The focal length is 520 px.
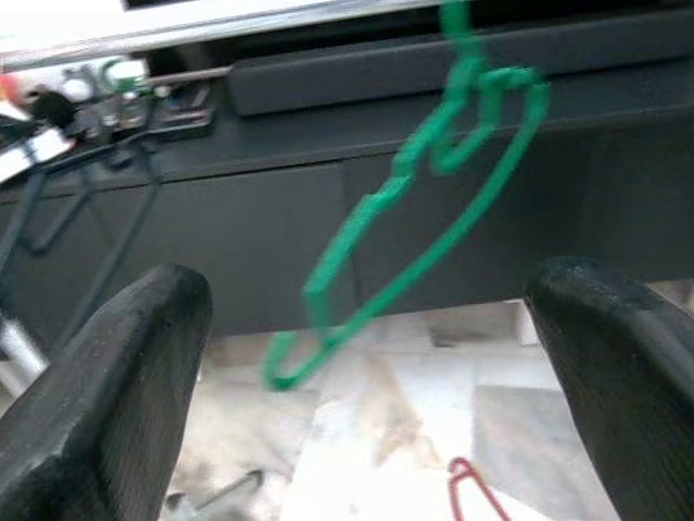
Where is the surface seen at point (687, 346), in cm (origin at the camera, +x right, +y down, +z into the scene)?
(4.3, 1.1, 6.6)

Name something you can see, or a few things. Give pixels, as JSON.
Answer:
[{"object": "green hanger", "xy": [423, 218]}]

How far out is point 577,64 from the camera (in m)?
0.81

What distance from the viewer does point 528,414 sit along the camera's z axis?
95.0 cm

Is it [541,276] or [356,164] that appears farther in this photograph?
[356,164]

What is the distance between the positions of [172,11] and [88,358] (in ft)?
0.76

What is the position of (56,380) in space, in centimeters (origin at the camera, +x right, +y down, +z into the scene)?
(-3.5, 1.4, 6.2)

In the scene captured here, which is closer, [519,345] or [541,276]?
[541,276]

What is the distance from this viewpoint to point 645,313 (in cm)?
7.2

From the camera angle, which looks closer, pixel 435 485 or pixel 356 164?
pixel 356 164

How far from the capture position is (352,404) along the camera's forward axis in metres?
1.01

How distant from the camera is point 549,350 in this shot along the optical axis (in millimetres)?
97

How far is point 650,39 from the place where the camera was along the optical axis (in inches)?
31.74

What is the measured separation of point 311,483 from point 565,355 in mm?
885

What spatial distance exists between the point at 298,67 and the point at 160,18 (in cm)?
55.4

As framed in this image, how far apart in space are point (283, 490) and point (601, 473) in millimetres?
895

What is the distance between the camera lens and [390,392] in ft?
3.34

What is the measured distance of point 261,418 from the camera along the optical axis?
100.3cm
